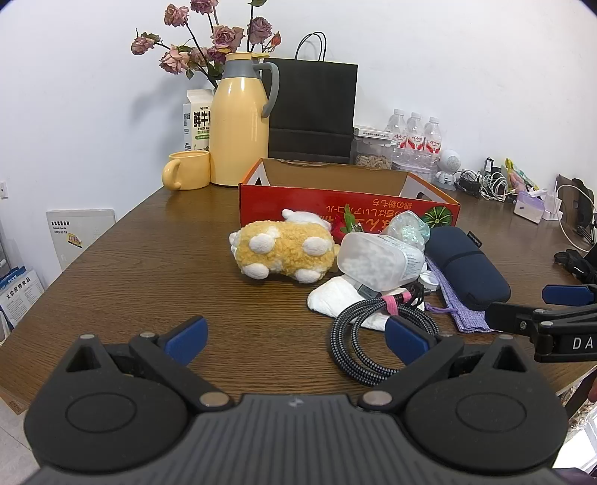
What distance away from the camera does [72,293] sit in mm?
235

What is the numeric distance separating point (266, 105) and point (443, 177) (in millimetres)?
627

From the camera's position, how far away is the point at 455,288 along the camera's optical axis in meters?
0.273

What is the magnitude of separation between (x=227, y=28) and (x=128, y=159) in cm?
57.1

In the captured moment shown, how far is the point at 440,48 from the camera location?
656mm

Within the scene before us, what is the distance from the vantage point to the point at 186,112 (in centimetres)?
61.3

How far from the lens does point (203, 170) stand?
0.581 metres

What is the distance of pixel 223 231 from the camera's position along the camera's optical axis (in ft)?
1.303

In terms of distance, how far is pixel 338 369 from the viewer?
19.6 centimetres

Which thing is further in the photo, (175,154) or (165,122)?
(165,122)

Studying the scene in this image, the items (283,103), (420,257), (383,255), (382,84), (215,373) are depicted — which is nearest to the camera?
(215,373)

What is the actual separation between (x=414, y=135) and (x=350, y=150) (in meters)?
0.240

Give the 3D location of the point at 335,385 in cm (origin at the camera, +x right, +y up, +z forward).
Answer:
(2.7, -9.7, 18.2)

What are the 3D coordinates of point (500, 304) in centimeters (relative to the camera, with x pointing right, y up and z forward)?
(13.6, -3.7, 14.8)

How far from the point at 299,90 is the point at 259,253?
577mm

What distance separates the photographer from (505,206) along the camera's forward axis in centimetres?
72.1

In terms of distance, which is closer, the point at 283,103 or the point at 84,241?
the point at 283,103

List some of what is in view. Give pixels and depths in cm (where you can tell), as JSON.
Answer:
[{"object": "yellow plush toy", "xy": [284, 250], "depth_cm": 26.6}, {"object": "braided cable", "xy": [358, 336]}]
